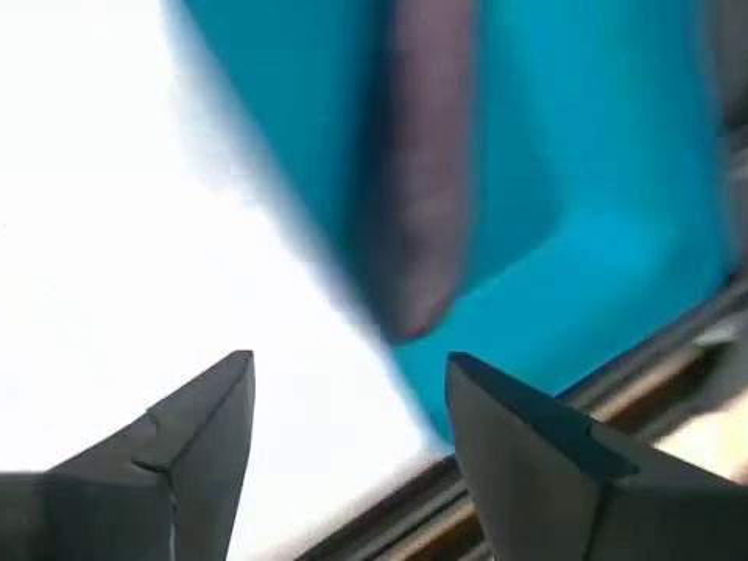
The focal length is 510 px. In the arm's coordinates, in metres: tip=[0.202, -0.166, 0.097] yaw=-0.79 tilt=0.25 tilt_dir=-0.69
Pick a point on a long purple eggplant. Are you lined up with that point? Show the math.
Long purple eggplant: pixel (423, 203)
Where the gripper would land: (268, 246)
Error right in the image ≈ 0.051 m
Error up in the image ≈ 0.021 m
Image right, in the arm's axes = (cos(yaw), sin(yaw)) = (cos(-0.79), sin(-0.79)) = (0.704, -0.710)
Image up, in the arm's axes = (-sin(yaw), cos(yaw)) = (0.710, 0.704)
Move = error right * image right + error up * image up = 0.051 * (0.704, -0.710) + 0.021 * (0.710, 0.704) = (0.051, -0.021) m
Target = tip + move = (0.202, -0.166) + (0.051, -0.021) = (0.253, -0.187) m
Distance to move = sqrt(0.051^2 + (-0.021)^2) = 0.055 m
Lined up (within 0.02 m)? 0.055 >= 0.02, so no
